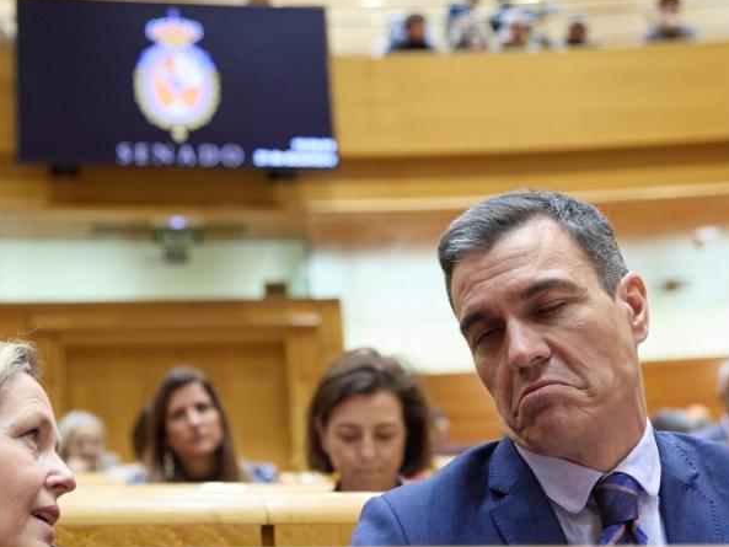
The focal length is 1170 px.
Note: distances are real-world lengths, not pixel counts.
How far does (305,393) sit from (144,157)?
252 centimetres

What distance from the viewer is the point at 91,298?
9343 millimetres

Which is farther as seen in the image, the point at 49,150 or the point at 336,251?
the point at 336,251

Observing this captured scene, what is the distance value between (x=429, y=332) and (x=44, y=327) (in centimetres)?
391

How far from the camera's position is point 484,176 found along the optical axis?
956 cm

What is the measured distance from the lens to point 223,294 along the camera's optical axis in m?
9.56

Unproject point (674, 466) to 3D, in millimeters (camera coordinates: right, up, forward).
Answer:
(439, -274, 1688)

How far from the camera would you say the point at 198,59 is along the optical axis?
861 cm

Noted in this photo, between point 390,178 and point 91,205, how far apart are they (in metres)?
2.38

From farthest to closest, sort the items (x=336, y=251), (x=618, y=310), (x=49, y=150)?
(x=336, y=251), (x=49, y=150), (x=618, y=310)

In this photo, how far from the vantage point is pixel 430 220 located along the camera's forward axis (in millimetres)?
9369

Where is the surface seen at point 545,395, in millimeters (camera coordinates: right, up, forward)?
(244, -165, 1597)

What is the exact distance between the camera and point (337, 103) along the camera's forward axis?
30.4 ft

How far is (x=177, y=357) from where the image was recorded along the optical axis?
9.60m

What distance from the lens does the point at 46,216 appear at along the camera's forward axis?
28.6ft

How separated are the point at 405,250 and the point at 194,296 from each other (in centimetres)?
185

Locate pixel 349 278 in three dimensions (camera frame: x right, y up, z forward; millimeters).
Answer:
(-132, -43, 10340)

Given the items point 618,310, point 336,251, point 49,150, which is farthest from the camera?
point 336,251

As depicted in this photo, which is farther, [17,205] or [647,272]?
[647,272]

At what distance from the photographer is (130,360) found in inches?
375

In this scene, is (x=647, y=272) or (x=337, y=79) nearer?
(x=337, y=79)

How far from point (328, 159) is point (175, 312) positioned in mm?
1830

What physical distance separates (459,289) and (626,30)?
29.8 feet
